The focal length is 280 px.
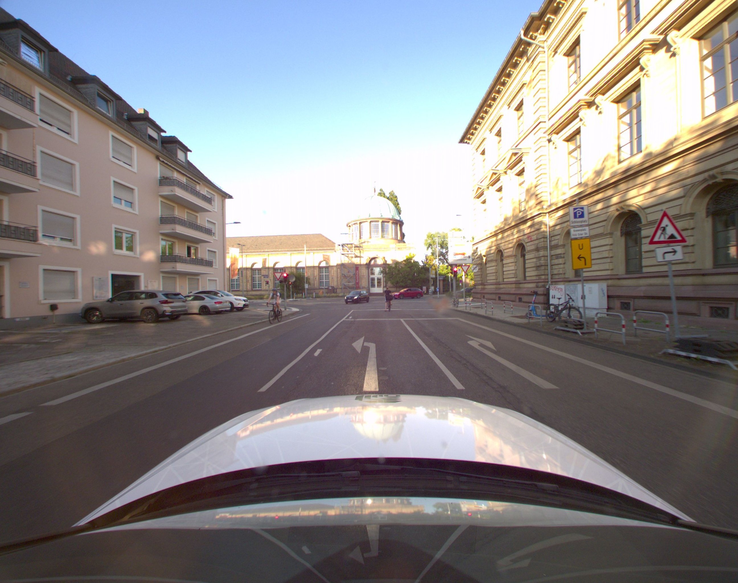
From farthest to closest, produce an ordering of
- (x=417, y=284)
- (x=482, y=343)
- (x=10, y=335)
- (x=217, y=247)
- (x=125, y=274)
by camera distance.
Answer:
1. (x=417, y=284)
2. (x=217, y=247)
3. (x=125, y=274)
4. (x=10, y=335)
5. (x=482, y=343)

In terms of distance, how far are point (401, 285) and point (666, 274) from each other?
42.9m

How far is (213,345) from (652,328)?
1338cm

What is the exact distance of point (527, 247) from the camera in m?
17.6

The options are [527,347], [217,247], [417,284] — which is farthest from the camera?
[417,284]

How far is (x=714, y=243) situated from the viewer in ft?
28.6

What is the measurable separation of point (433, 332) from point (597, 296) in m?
7.87

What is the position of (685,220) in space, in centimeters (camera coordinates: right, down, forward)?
(1011, -224, 897)

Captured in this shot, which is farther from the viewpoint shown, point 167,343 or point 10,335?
point 10,335

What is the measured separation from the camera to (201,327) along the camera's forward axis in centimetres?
1236

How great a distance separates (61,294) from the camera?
13351mm

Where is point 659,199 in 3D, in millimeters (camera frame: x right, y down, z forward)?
(10067, -3151, 9736)

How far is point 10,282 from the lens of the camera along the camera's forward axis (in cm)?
1140

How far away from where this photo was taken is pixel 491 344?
7343 millimetres

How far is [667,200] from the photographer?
948 centimetres

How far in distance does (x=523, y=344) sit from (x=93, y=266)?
20614mm

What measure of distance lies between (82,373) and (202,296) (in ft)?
44.6

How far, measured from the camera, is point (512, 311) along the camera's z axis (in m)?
15.7

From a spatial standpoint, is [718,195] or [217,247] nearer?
[718,195]

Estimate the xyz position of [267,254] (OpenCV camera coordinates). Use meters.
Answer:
(-22.73, -7.49, 58.95)

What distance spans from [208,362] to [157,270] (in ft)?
57.0

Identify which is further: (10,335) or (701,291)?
(10,335)

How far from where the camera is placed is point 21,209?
38.8 feet
